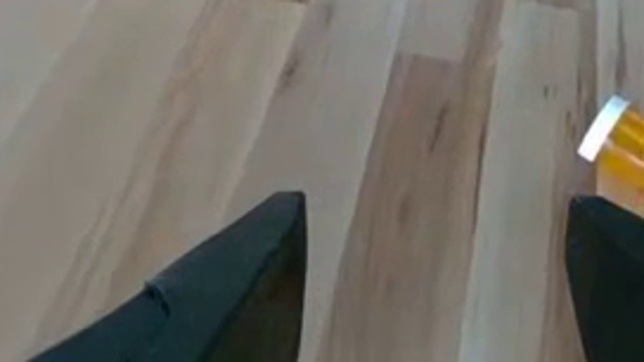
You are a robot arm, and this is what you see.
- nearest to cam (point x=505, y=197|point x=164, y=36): point x=505, y=197
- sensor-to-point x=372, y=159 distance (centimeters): 30
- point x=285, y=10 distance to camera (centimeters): 35
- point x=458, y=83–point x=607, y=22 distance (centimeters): 9
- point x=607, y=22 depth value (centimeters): 35
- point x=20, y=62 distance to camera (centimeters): 33
